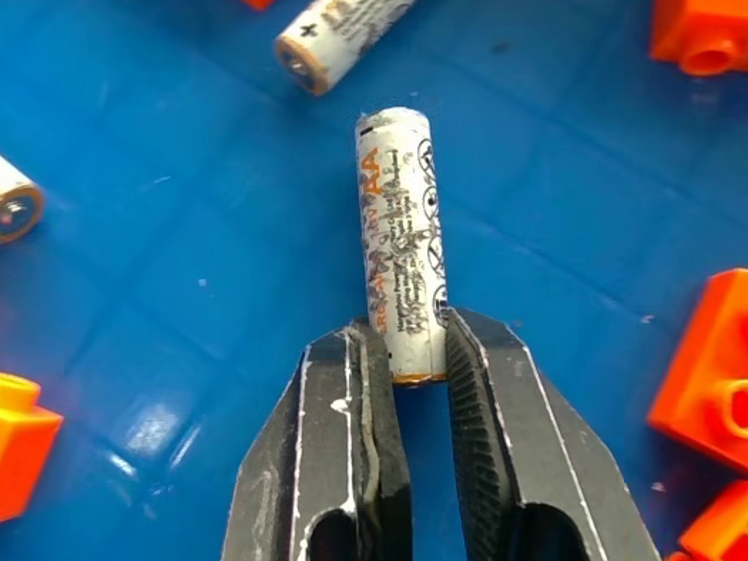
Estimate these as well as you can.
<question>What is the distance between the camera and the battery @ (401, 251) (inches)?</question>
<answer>approx. 3.8in</answer>
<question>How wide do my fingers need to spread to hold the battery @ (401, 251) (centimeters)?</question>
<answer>approx. 1.4cm</answer>
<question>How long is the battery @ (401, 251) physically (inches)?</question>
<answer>approx. 1.9in</answer>
